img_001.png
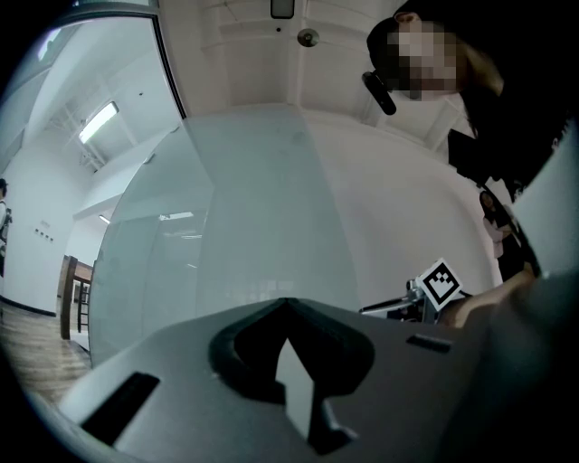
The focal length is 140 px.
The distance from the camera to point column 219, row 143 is 55 centimeters.
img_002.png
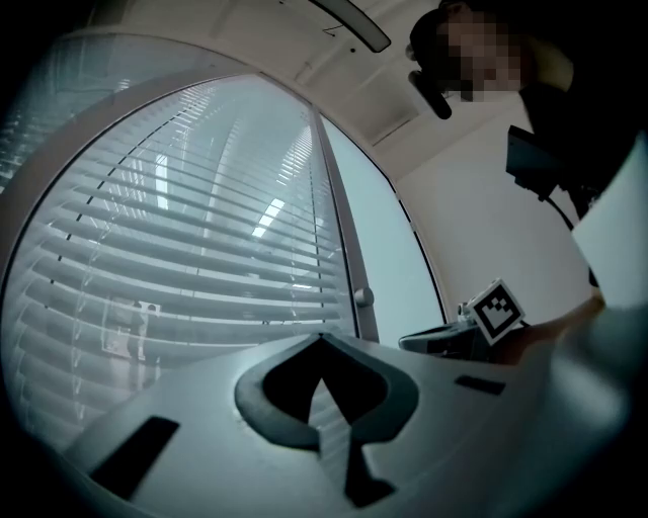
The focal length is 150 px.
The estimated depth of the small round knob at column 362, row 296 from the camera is 22 centimeters.
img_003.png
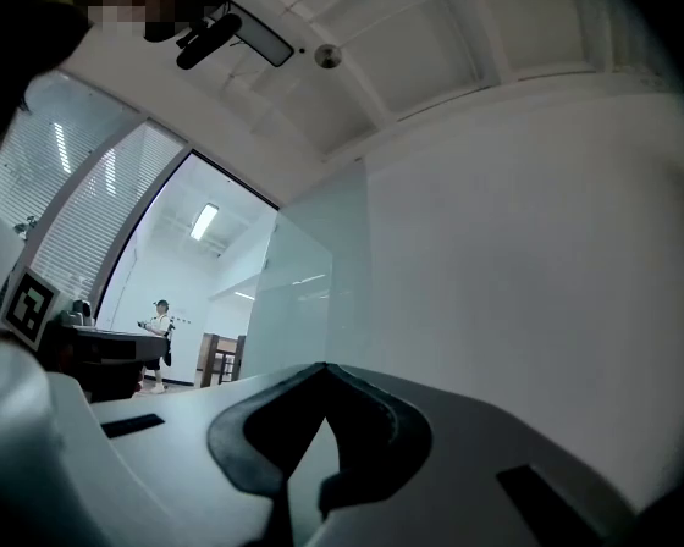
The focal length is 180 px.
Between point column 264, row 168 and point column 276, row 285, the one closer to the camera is point column 276, row 285.
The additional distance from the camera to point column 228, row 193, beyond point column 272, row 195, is 139 centimeters.
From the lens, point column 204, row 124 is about 102 centimeters away.
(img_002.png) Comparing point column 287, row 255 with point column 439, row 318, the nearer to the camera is point column 287, row 255.
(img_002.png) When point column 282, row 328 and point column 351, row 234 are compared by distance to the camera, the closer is point column 282, row 328.
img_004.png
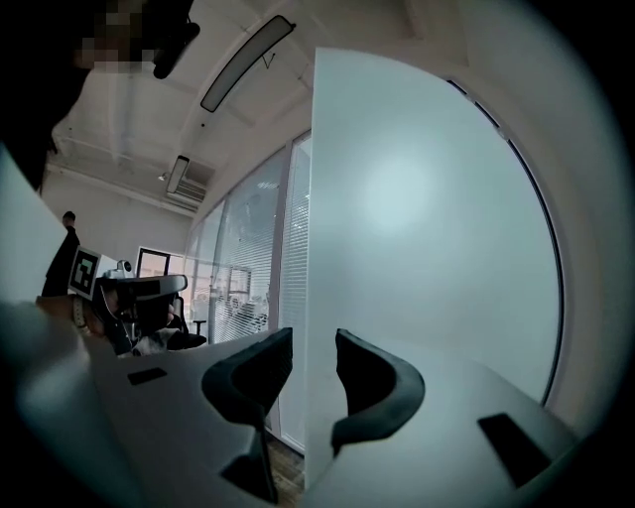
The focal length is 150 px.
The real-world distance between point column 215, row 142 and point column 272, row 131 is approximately 175 centimeters.
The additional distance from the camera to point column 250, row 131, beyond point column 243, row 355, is 201 centimeters.
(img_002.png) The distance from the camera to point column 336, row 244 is 26 centimeters.
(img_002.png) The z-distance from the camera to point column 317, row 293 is 19 centimeters.
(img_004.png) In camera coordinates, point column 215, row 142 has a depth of 222 centimeters.
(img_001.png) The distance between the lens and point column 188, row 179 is 44 centimeters.
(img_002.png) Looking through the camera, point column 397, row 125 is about 179 centimeters away.
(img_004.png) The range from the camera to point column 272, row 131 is 151 centimeters.
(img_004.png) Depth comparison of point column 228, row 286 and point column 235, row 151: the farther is point column 235, row 151.
